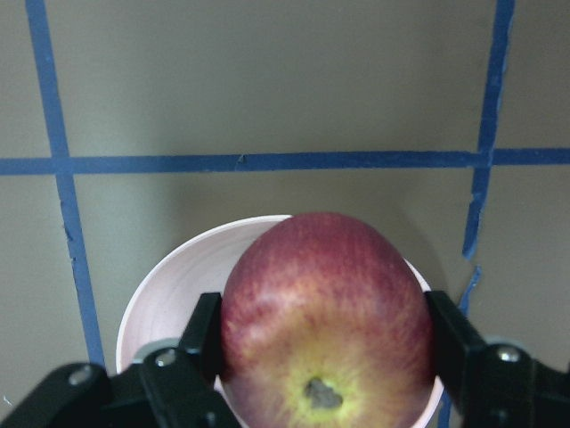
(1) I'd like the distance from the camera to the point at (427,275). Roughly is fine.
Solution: 26 cm
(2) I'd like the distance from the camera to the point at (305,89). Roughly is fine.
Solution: 22 cm
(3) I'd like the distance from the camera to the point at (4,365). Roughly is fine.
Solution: 27 cm
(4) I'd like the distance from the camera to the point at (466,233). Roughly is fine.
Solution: 25 cm
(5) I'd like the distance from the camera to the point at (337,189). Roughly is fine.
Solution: 24 cm
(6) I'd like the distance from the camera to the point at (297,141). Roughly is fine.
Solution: 23 cm
